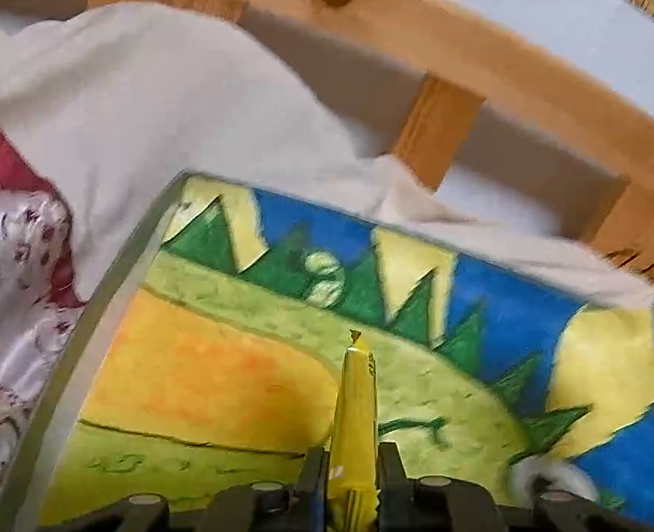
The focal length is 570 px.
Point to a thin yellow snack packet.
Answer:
[356,406]

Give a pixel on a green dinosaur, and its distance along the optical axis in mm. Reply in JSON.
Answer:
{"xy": [448, 386], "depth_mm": 295}

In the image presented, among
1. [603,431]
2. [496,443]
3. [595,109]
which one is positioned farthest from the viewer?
[595,109]

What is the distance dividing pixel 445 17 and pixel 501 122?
97 mm

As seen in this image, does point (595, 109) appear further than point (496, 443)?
Yes

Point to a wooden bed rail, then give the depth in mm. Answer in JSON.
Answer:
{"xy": [347, 5], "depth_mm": 366}

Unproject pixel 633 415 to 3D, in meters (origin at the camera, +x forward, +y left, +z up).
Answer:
(0.319, -0.202, -0.094)

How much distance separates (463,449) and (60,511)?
0.626 feet

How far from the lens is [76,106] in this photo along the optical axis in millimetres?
284

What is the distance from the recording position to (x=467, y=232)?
0.38m

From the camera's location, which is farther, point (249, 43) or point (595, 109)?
point (595, 109)

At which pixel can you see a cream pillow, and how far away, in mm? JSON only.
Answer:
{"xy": [166, 103], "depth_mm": 321}

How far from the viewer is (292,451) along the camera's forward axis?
23.6 cm

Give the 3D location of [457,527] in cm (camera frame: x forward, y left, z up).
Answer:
(7.9, -2.0, -4.1)

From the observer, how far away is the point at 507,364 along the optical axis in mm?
324

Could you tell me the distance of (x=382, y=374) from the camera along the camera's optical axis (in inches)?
11.33

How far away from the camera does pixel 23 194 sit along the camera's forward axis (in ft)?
0.77

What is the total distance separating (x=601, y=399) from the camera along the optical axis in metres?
0.33

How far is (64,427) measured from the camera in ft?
0.66

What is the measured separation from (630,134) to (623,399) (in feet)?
0.70

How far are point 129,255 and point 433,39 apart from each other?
258mm
